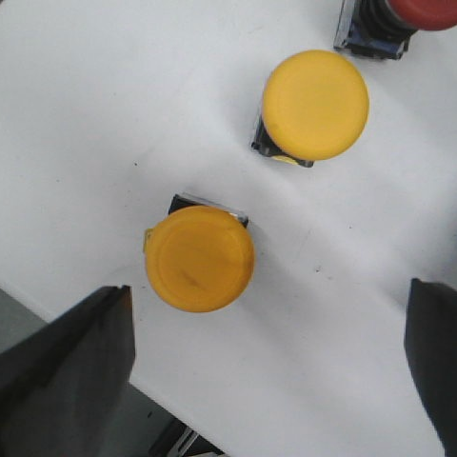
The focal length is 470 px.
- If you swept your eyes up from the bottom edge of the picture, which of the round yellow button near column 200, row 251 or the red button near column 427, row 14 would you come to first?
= the round yellow button
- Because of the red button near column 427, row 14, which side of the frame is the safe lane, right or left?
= left
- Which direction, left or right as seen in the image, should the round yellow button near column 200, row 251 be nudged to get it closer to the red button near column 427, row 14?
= right
